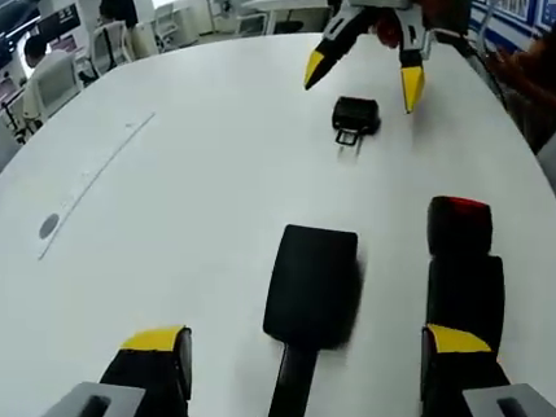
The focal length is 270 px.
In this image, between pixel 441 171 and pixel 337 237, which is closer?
pixel 337 237

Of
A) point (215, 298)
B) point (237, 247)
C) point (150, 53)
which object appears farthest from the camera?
point (150, 53)

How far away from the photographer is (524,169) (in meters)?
0.21

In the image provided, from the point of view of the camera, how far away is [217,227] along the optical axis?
23.0cm

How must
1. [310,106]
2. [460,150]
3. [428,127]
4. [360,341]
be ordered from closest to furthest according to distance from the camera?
1. [360,341]
2. [460,150]
3. [428,127]
4. [310,106]

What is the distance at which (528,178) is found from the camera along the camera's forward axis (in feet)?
0.67

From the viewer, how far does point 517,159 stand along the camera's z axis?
0.736 ft

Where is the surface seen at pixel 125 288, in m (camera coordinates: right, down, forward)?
(-0.130, 0.068, 0.201)

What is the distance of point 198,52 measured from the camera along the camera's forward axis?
0.65 m

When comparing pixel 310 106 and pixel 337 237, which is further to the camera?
pixel 310 106

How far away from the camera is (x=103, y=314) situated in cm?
18.6

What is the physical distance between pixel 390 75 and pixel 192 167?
0.34m

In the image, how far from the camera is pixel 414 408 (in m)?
0.12

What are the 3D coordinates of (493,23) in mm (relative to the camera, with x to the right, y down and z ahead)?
(1861, -1621, 1435)

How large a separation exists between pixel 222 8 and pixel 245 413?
4968 millimetres

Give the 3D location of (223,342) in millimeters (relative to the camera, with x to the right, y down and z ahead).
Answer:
(-37, 88, 164)

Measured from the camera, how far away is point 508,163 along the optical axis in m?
0.22

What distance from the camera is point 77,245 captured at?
9.47 inches

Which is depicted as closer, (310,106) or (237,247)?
(237,247)

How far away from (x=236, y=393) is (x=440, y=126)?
0.34 m

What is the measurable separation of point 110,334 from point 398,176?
0.28 m

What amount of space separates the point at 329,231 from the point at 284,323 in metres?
0.06

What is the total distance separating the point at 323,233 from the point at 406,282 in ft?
0.23
